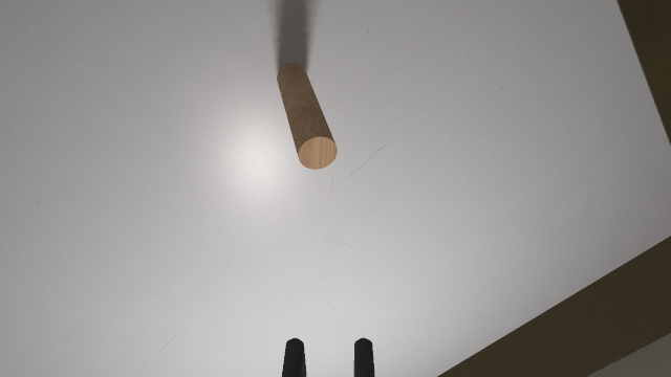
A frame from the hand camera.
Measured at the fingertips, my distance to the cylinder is 5.2 in.
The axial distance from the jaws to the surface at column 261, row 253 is 8.5 in.
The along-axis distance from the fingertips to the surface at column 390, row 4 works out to 8.2 in.
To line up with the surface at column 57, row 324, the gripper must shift left.
